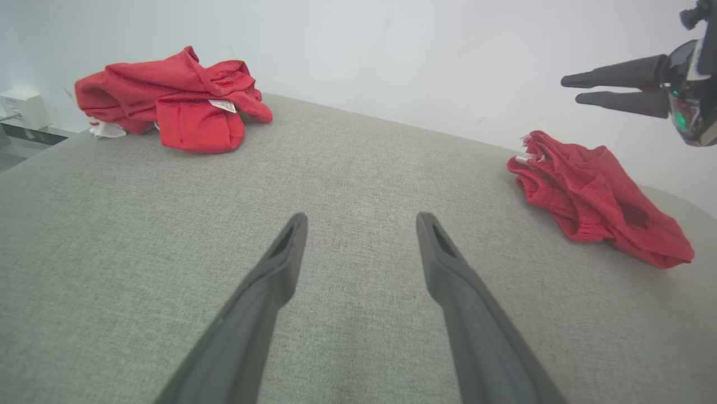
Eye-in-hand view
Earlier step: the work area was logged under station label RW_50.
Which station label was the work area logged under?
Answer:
The work area was logged under station label RW_50.
Estimate how far from the lens the spot at (x=157, y=318) is. [centimetres] Answer in a sentence.
Answer:
I'd say 16.6 cm.
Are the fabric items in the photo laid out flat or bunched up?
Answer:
They are bunched up and crumpled.
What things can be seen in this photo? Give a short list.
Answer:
Red cloths, a grey surface, gripper fingers, a white wall
State how much farther from the camera the spot at (x=271, y=177) is than the spot at (x=81, y=307). [centimetres] Tell me briefly.
Answer:
10.8 cm more distance.
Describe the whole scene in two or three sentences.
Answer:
Two red pieces of fabric lie on a grey surface, one at the far left and one at the right, with a white wall behind. Two dark gripper fingers reach in from the bottom of the view. Another dark two-fingered gripper is visible at the upper right.
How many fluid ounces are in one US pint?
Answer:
16 fluid ounces
